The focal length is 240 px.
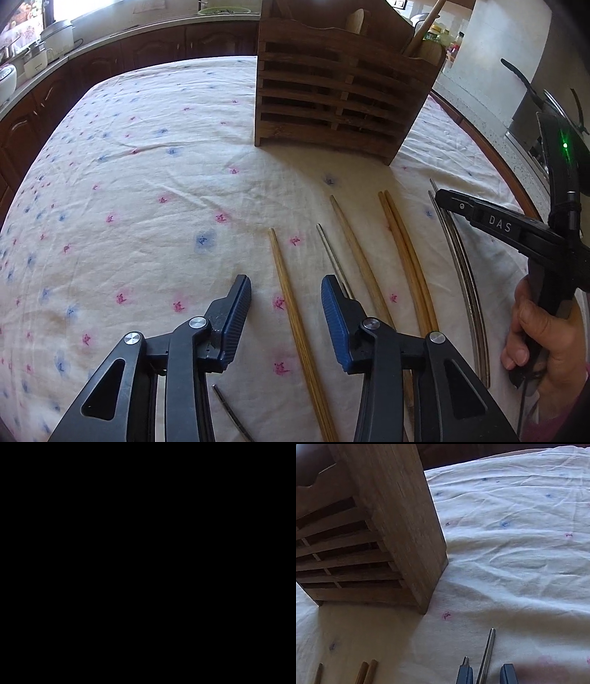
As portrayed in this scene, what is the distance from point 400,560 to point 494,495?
0.577 ft

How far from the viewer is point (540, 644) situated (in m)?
0.121

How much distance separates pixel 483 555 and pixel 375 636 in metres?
0.108

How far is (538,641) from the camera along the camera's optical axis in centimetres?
12.3

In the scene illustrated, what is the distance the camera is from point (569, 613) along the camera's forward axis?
0.421 ft

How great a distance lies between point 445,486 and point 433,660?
0.877 feet

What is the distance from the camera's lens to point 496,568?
179mm

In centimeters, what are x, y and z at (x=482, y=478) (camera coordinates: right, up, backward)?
(5.2, 12.4, -32.6)

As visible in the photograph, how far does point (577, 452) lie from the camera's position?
13.21 inches

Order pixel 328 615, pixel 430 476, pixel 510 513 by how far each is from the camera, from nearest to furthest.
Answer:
pixel 328 615
pixel 510 513
pixel 430 476

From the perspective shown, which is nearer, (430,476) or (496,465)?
(496,465)

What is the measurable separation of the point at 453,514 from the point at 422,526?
107 mm

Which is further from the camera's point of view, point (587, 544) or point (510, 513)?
point (510, 513)

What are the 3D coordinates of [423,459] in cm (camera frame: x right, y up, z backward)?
(-11.9, 54.5, -115.5)

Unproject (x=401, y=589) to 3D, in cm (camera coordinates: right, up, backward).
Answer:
(-2.9, -1.7, -16.0)

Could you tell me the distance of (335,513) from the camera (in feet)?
0.425

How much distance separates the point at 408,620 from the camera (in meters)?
0.169

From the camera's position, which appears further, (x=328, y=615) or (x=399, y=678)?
(x=328, y=615)

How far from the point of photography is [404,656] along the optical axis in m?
0.146

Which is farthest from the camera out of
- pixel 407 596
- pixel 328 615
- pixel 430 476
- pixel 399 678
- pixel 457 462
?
pixel 457 462

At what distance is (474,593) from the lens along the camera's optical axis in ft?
0.548

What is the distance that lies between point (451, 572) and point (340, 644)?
0.109 metres

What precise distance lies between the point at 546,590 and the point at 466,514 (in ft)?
0.455
